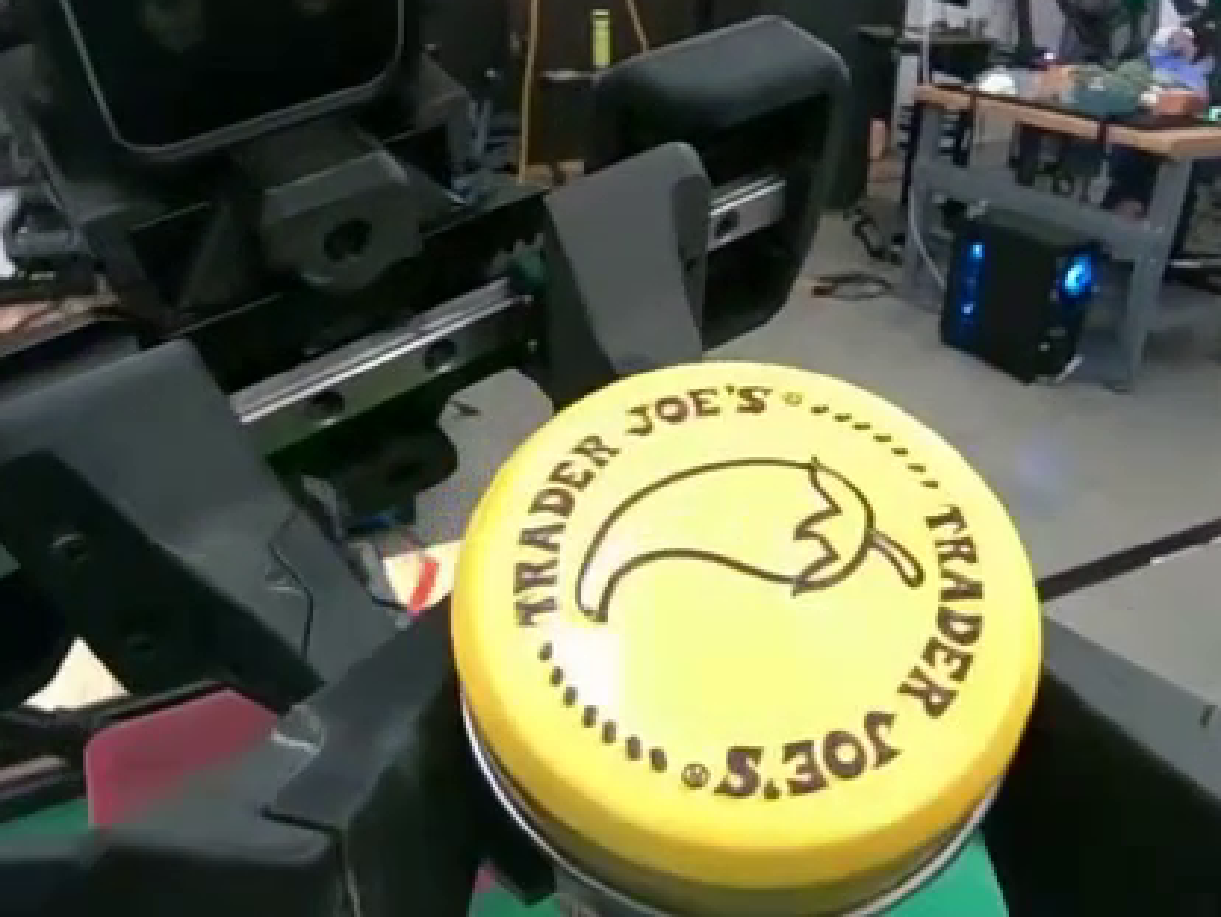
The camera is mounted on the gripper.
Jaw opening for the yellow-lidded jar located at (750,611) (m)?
~0.049 m

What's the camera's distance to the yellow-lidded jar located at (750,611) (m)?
~0.077 m

